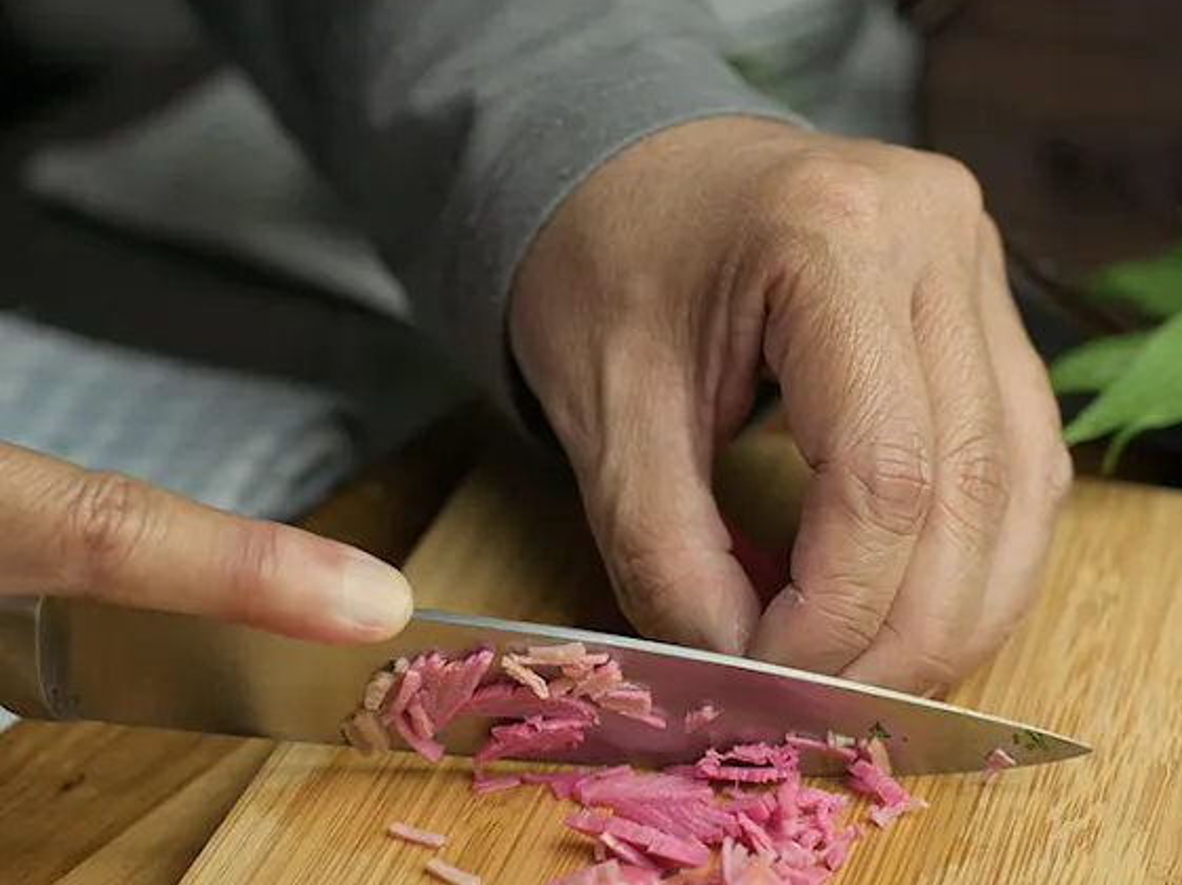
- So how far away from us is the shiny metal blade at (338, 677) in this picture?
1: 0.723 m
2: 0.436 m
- 2
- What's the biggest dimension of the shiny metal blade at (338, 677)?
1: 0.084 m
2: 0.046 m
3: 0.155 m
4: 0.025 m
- 3
